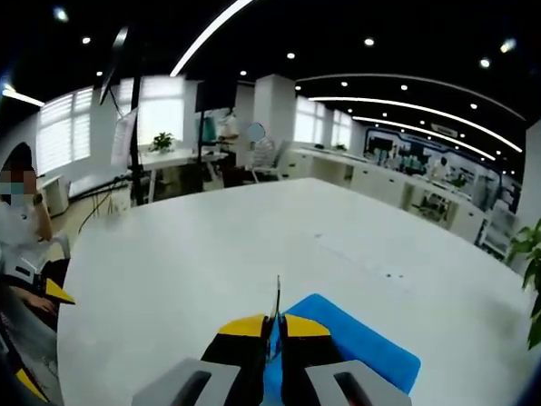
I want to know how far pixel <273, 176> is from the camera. That's 2.33 meters.
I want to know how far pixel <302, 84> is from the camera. That's 4.15 meters.
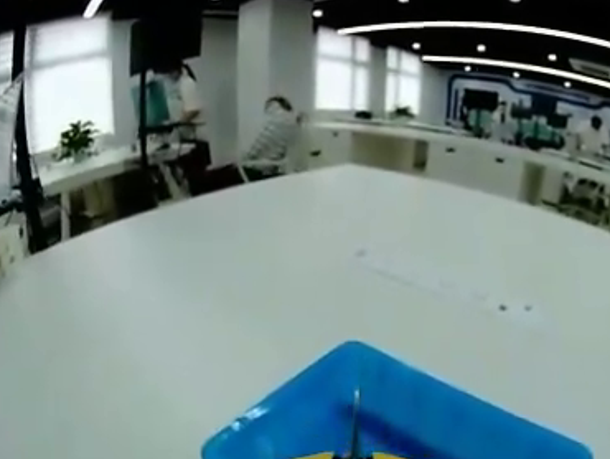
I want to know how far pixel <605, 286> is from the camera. That's 0.37 meters.
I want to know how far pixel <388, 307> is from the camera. That's 0.34 meters.
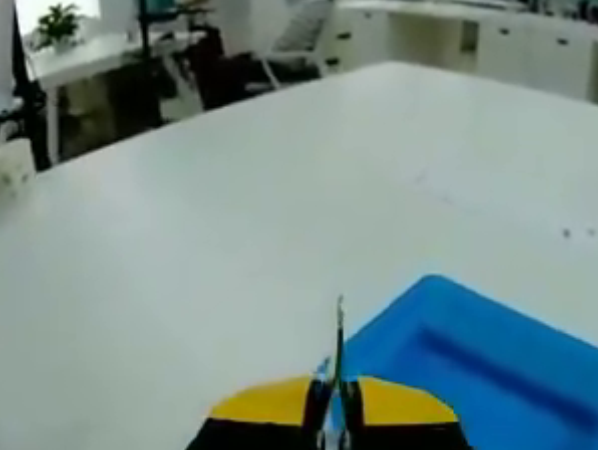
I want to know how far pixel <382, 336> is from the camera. That's 0.27 meters.
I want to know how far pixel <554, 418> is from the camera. That's 0.23 meters.
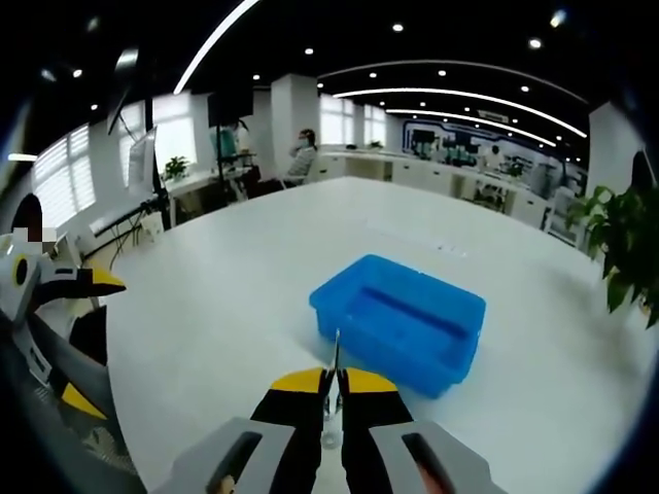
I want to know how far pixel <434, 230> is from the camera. That's 0.50 meters.
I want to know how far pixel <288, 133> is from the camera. That's 3.39 meters.
